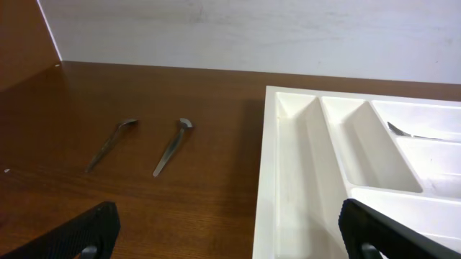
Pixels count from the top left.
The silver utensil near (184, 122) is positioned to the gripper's left.
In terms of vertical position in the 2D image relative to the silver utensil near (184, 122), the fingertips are further down.
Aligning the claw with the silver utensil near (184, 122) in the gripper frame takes 8 centimetres to the left and 10 centimetres down.
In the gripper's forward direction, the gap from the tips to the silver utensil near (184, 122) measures 31 centimetres.
